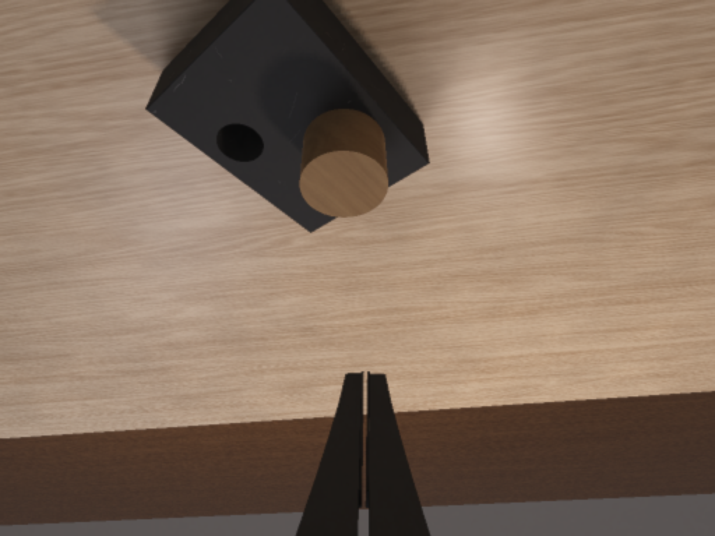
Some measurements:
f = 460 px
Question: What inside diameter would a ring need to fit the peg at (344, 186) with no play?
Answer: 3.8 centimetres

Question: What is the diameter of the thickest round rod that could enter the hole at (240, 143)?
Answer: 2.2 centimetres

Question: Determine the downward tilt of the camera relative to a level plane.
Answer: 38 deg

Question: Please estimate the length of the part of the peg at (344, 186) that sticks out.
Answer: 2.8 centimetres

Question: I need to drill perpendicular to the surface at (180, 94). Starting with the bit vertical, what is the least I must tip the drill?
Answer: 0 deg

